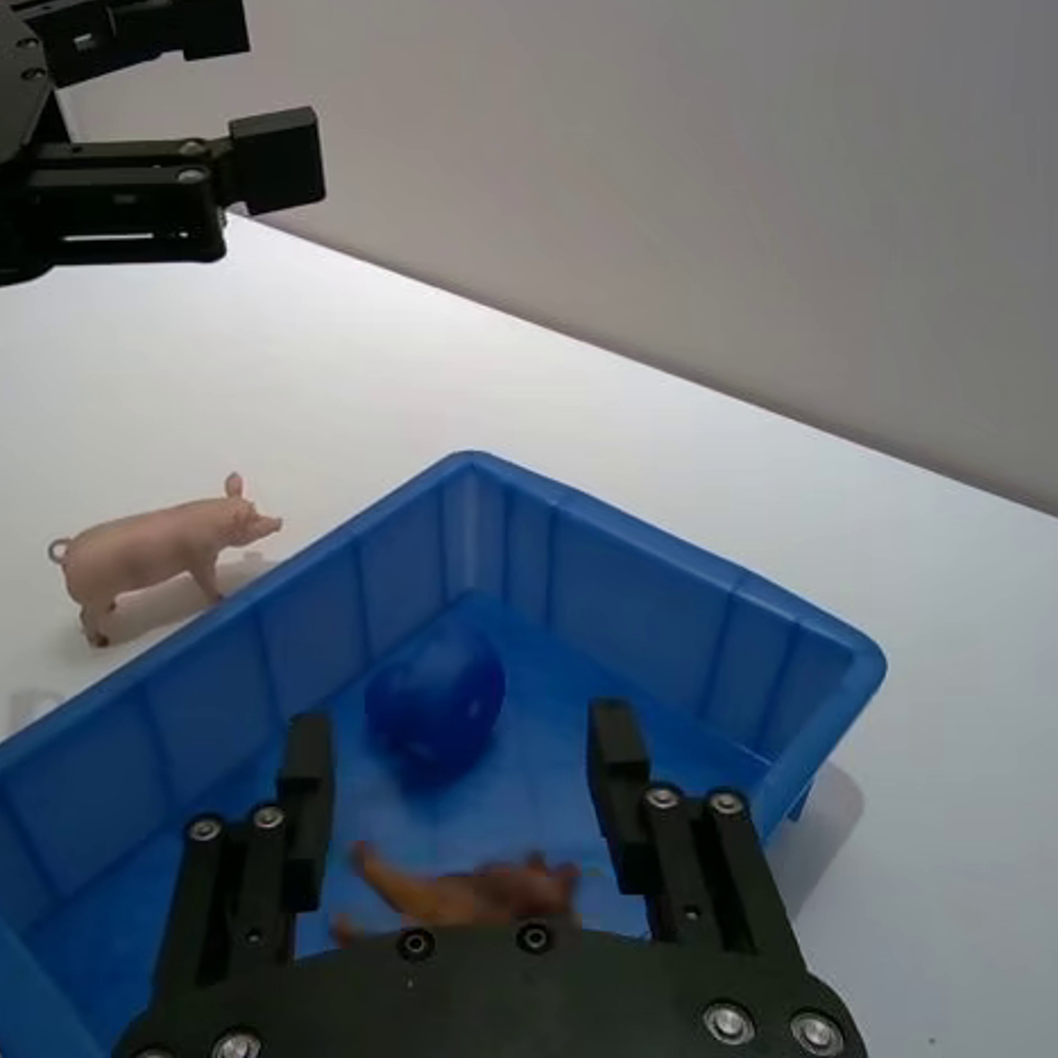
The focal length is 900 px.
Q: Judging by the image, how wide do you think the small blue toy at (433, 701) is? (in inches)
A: Roughly 1.9 inches.
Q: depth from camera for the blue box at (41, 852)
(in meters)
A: Looks like 0.271 meters.
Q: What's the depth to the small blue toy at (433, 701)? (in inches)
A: The depth is 12.1 inches.
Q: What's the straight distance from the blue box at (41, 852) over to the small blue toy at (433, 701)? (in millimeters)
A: Roughly 132 millimeters in a straight line.
